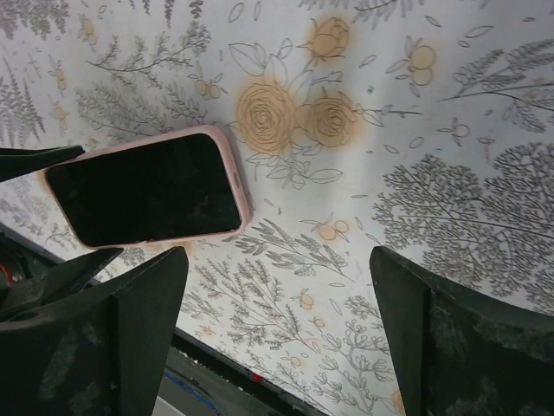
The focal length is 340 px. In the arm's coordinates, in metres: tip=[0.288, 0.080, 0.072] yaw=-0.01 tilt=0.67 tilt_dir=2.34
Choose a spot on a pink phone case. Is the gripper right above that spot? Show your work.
Pink phone case: at (216, 134)
Going straight down, the gripper lands at: (330, 205)
Error right in the picture ≈ -0.071 m
Error up in the picture ≈ 0.037 m
Picture right, in the arm's axes = (cos(yaw), sin(yaw)) = (cos(-0.01), sin(-0.01)) = (1.000, -0.010)
Picture up, in the arm's axes = (-sin(yaw), cos(yaw)) = (0.010, 1.000)
Move = error right × picture right + error up × picture up = -0.071 × (1.000, -0.010) + 0.037 × (0.010, 1.000) = (-0.071, 0.038) m
New position = tip + move = (0.288, 0.080) + (-0.071, 0.038) = (0.217, 0.118) m
Length of the move = √((-0.071)² + 0.038²) = 0.081 m
Lined up (within 0.02 m)? 0.081 ≥ 0.02, so no
